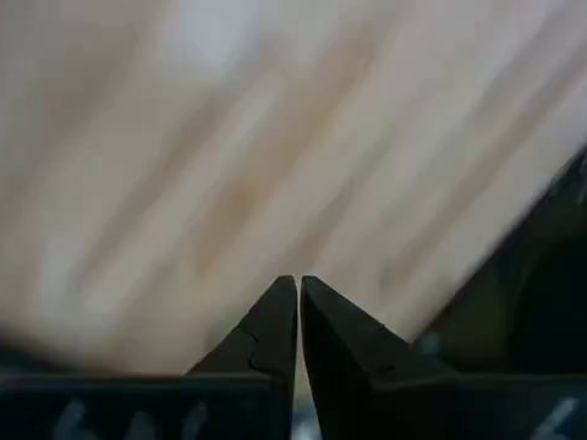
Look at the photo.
(1) If I'm looking through this camera, how far away is the spot at pixel [468, 157]? (in cm) No need to be exact. Leave out the unit.
Solution: 37
(2) What's the z-distance of the spot at pixel [38, 150] from the camera? (in cm) No need to be exact. Leave out the unit.
Solution: 23
(3) Say the depth of the spot at pixel [72, 40]. (in cm) No need to be exact. Leave out the unit.
Solution: 22
(4) Report the depth value at the spot at pixel [434, 174]. (in cm) No need to be exact. Leave out the unit.
Solution: 36
(5) What distance separates the spot at pixel [334, 43] from the camera? (in cm) No need to be exact. Leave out the unit.
Solution: 28
(6) Camera-to-spot at pixel [116, 210] range? (in cm) No need to be exact. Leave out the unit.
Solution: 26
